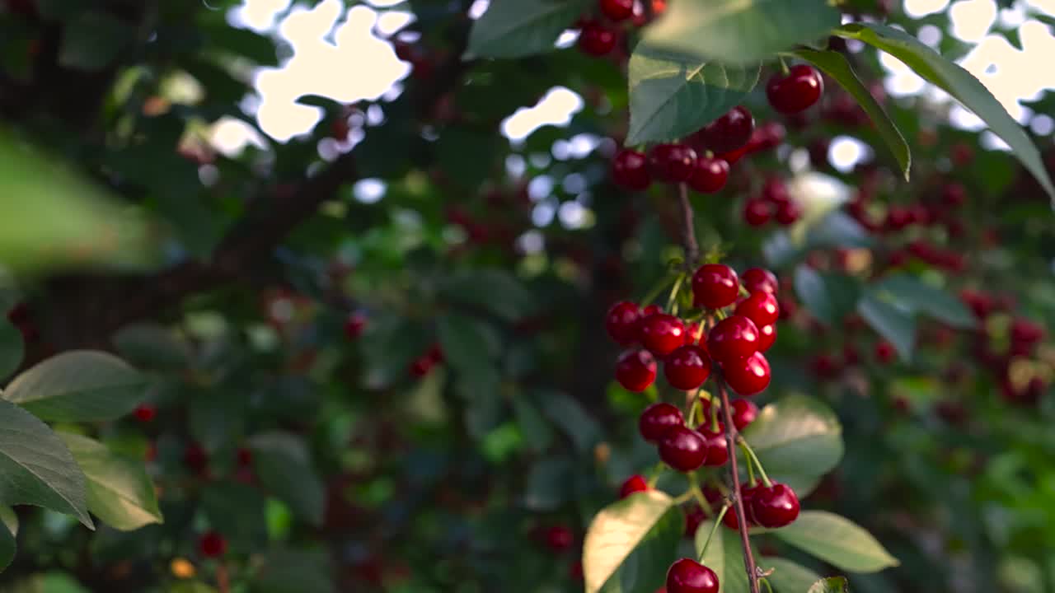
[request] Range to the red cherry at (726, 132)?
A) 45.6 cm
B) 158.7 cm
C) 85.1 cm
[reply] A)
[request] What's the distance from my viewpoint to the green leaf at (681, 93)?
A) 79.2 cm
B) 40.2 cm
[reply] B)
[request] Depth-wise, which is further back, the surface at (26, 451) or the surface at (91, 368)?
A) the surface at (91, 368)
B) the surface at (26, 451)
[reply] A)
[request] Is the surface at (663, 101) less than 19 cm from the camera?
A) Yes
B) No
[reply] B)
